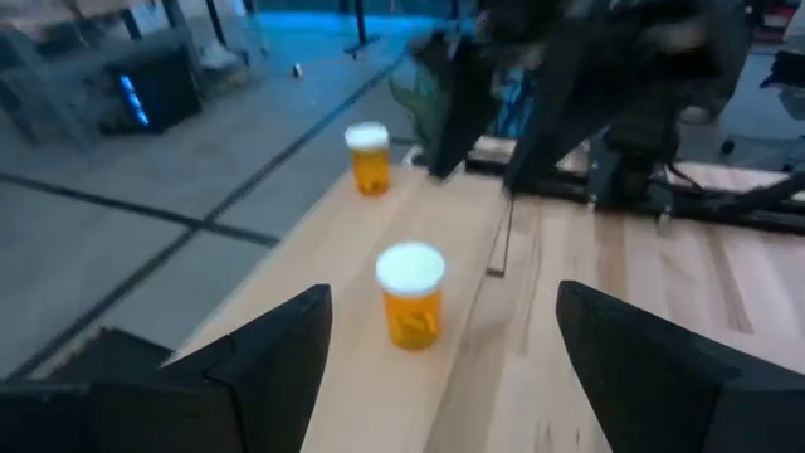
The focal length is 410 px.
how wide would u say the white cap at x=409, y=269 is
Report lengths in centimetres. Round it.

I'd estimate 4 centimetres.

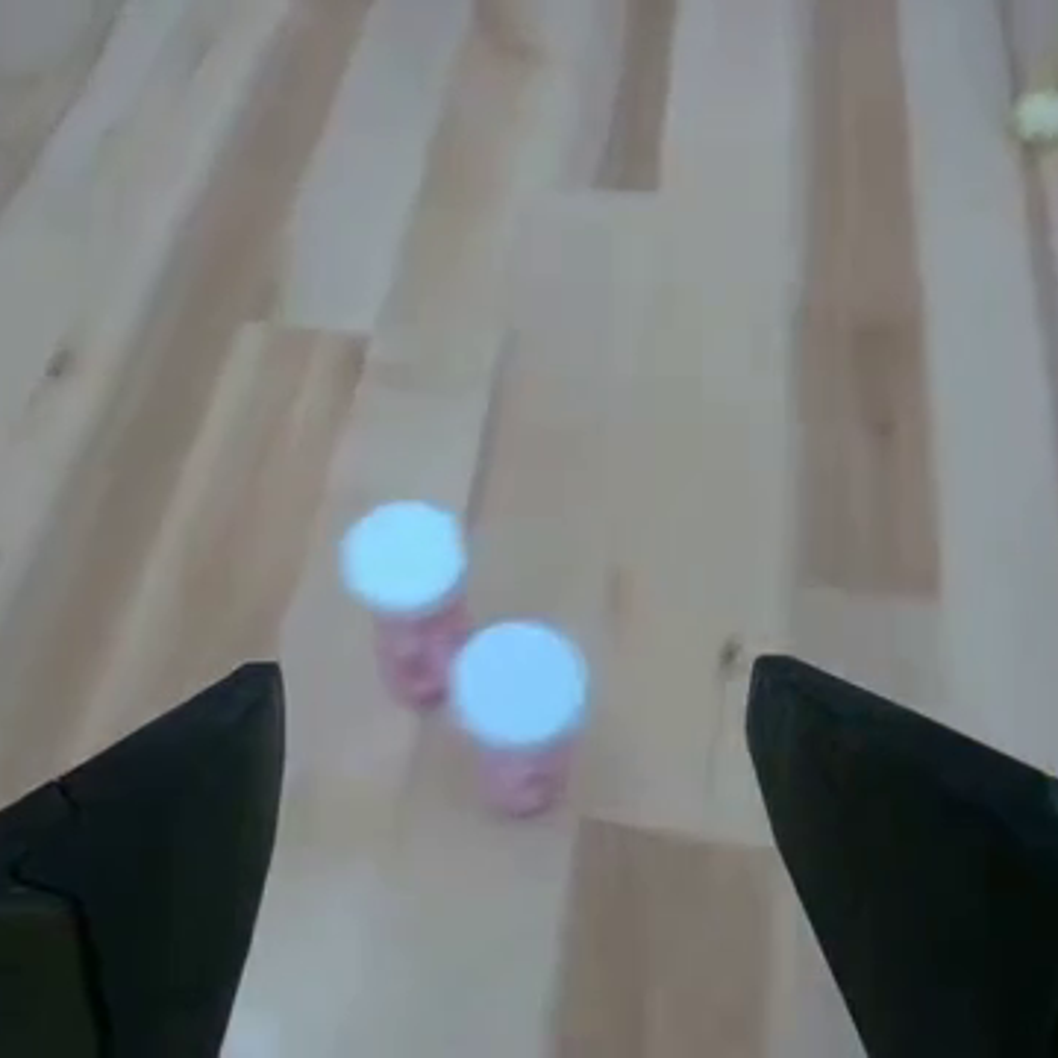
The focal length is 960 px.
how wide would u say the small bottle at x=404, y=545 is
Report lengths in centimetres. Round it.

I'd estimate 2 centimetres.

